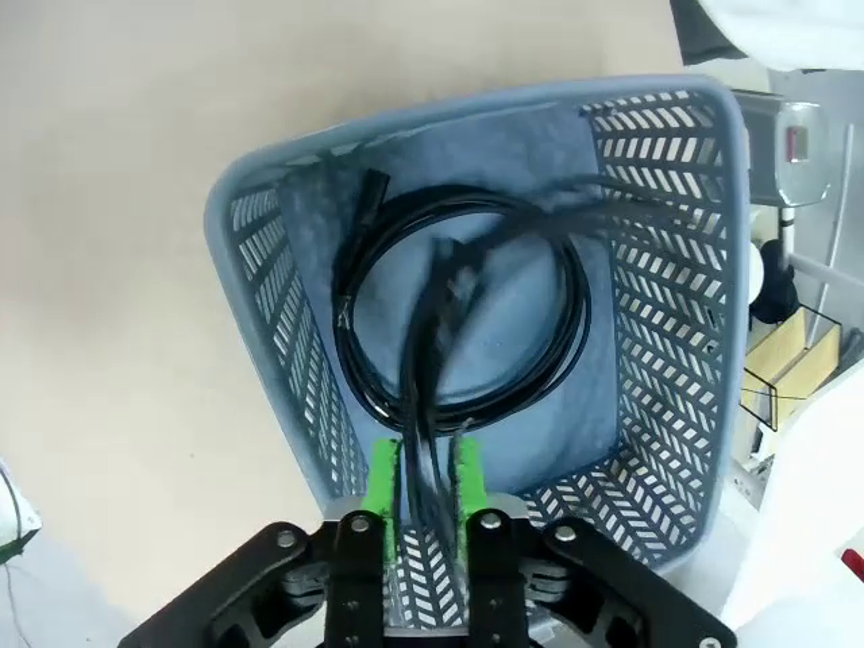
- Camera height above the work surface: 28.5 cm.
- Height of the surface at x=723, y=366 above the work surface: 11.4 cm.
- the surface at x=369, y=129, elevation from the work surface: 12.5 cm.
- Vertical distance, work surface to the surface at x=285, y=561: 21.6 cm.
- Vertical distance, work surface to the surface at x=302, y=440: 12.6 cm.
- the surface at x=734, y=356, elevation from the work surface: 11.9 cm.
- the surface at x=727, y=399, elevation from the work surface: 11.8 cm.
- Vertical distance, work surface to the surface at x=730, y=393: 11.9 cm.
